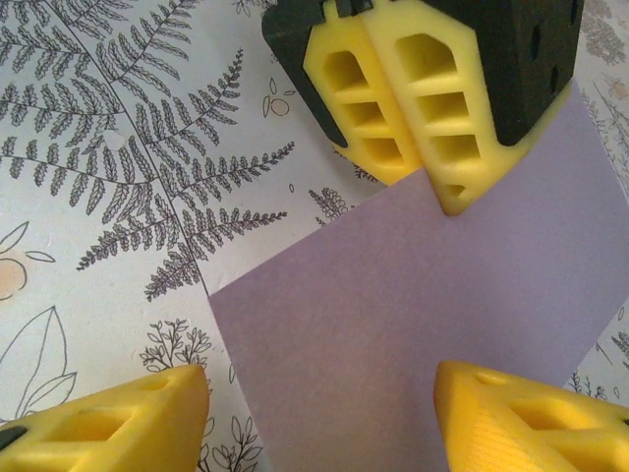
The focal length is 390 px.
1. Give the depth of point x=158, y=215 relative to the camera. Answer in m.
It's 0.11 metres away.
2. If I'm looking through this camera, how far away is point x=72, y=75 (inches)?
Roughly 5 inches from the viewpoint.
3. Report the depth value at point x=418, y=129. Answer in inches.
Somewhere near 3 inches.
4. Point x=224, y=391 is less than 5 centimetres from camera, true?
No
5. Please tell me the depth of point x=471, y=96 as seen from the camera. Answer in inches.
Roughly 3 inches from the viewpoint.
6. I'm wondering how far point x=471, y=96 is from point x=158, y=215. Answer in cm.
Looks like 9 centimetres.
